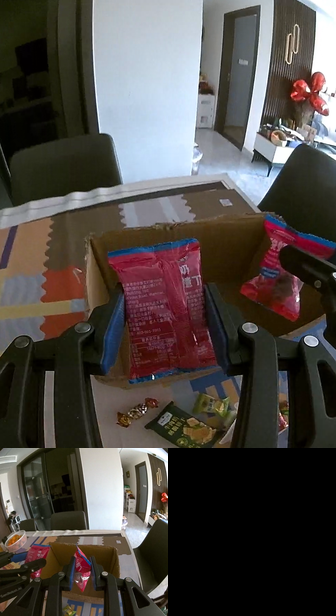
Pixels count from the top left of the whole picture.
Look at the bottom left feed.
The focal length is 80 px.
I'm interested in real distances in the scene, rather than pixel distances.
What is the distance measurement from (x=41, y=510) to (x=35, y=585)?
190.2 centimetres

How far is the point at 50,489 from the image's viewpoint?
1.358 metres

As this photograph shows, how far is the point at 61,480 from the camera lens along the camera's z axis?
286.7 cm

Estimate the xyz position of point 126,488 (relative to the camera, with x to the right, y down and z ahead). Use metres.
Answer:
(2.005, -2.074, 2.973)

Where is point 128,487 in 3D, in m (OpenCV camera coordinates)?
(2.110, -2.152, 2.926)

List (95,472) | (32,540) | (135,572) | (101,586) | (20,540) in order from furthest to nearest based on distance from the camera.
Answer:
(95,472), (32,540), (20,540), (135,572), (101,586)

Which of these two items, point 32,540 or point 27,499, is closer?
point 32,540

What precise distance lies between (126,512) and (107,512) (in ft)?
7.959

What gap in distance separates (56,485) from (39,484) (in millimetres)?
2211

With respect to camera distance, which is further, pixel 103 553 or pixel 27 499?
pixel 27 499

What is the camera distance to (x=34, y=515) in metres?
1.715

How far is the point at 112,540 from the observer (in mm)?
471

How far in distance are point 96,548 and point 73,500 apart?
4.891 feet

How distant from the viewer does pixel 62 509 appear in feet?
11.185

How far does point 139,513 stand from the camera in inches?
109.44

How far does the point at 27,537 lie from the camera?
2.079 feet

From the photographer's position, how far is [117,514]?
123.4 centimetres
